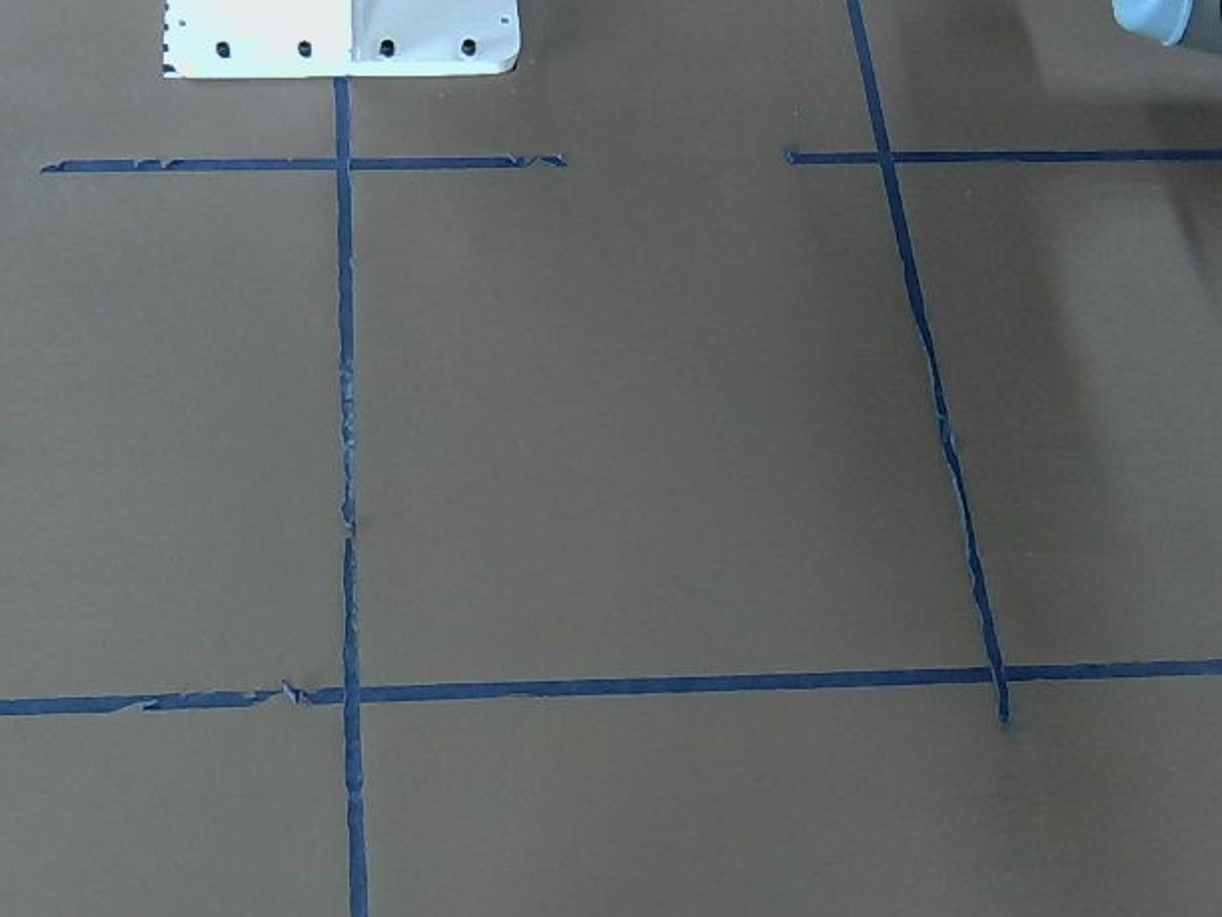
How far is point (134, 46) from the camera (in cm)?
103.1
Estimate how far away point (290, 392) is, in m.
0.919
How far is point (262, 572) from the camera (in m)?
0.865
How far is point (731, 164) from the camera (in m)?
1.013
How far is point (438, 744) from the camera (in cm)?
82.3
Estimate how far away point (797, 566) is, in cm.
88.2
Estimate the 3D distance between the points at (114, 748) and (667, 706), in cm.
33.3
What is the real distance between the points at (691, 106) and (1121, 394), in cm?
36.7
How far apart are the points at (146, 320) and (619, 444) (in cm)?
33.0
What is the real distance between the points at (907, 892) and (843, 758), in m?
0.084
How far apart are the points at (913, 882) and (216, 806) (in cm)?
41.0
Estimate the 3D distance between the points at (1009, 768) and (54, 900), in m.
0.570
